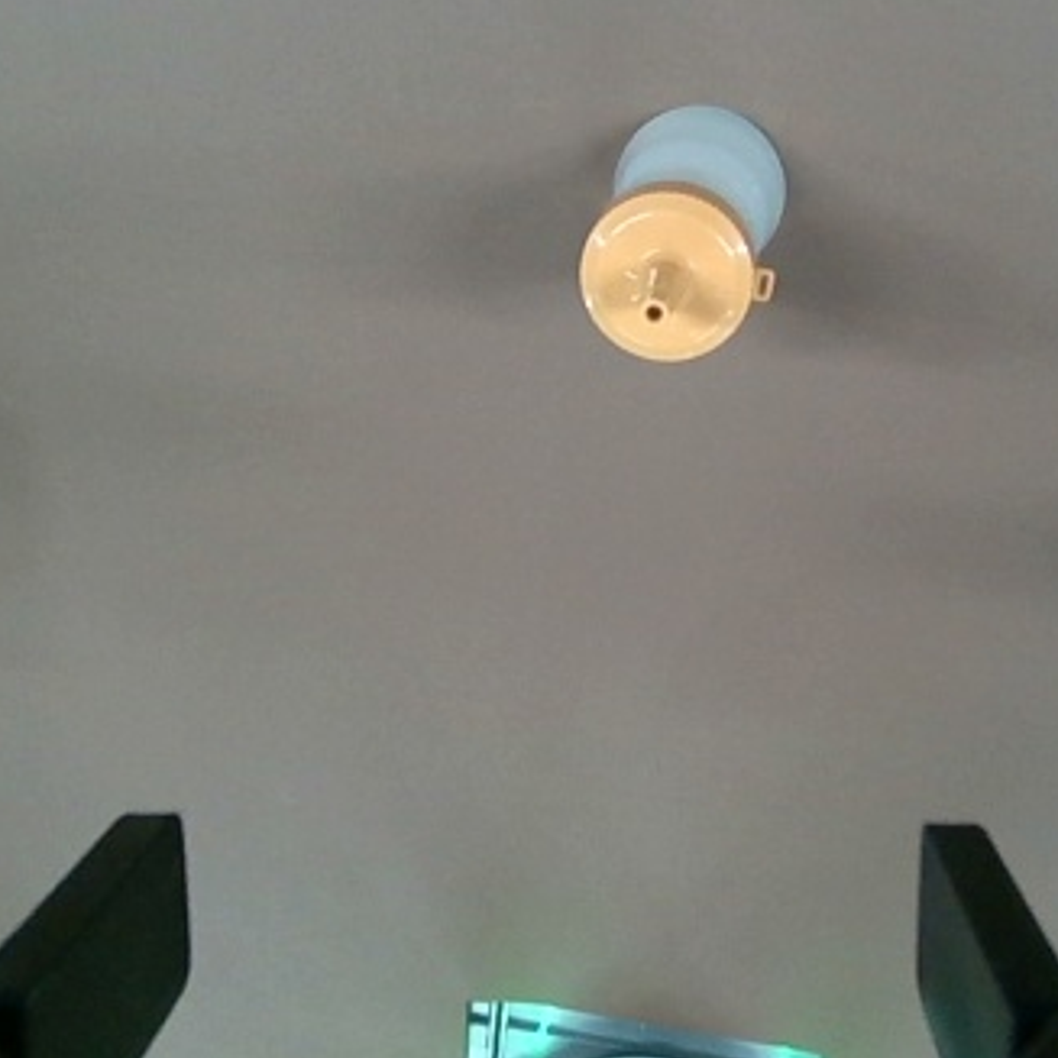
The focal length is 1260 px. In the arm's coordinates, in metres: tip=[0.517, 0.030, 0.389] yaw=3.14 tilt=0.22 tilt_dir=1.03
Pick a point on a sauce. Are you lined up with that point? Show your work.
Sauce: at (681, 257)
Going straight down, the gripper lands at: (688, 359)
Error right in the image ≈ -0.001 m
Error up in the image ≈ 0.033 m
Image right, in the arm's axes = (cos(yaw), sin(yaw)) = (cos(3.14), sin(3.14)) = (-1.000, 0.002)
Image up, in the arm's axes = (-sin(yaw), cos(yaw)) = (-0.002, -1.000)
Move = error right × image right + error up × image up = -0.001 × (-1.000, 0.002) + 0.033 × (-0.002, -1.000) = (0.001, -0.033) m
Target = tip + move = (0.517, 0.030) + (0.001, -0.033) = (0.518, -0.003) m
Length of the move = √(0.001² + (-0.033)²) = 0.033 m
Lined up (within 0.02 m)? 0.033 ≥ 0.02, so no
